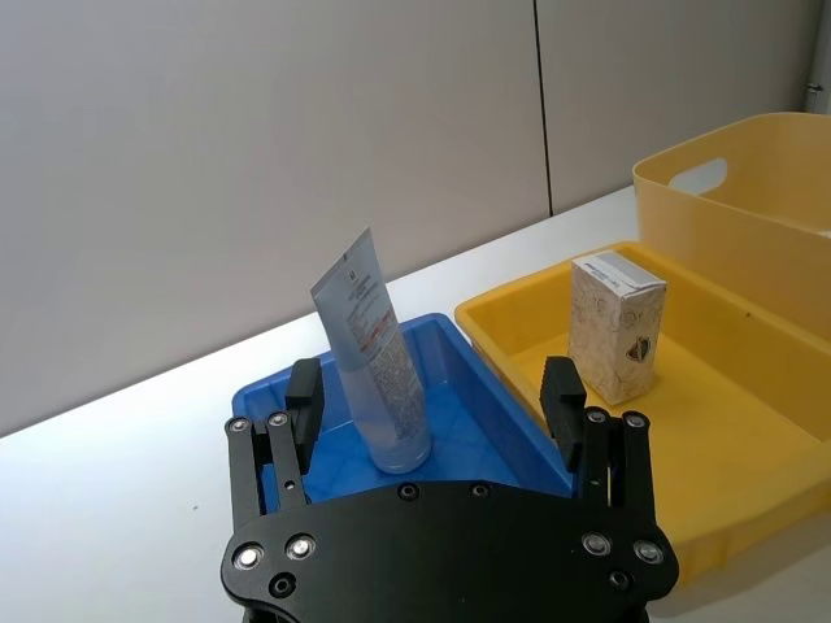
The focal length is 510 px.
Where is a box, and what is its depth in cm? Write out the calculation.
Pixel: (617, 326)
Edges: (614, 404), (619, 255)
Size in pixels = sqrt((619 - 614)^2 + (404 - 255)^2) = 149 px
Physical size: about 11.2 cm
Depth = focal length * physical size / size in pixels = 510 * 11.2 / 149 = 38.3 cm
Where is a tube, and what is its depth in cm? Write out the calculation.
Pixel: (373, 354)
Edges: (337, 367), (404, 345)
Size in pixels = sqrt((404 - 337)^2 + (367 - 345)^2) = 71 px
Physical size: about 4.6 cm
Depth = focal length * physical size / size in pixels = 510 * 4.6 / 71 = 33.0 cm
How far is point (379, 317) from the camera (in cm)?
29.8
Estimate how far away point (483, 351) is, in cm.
37.5
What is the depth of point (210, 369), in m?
0.528
